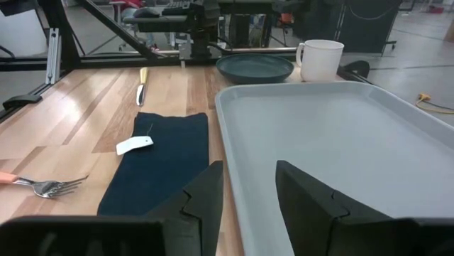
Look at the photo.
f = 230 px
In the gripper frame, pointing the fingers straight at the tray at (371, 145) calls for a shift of 8 inches to the right and 4 inches down.
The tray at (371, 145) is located 13 inches from the end effector's fingertips.
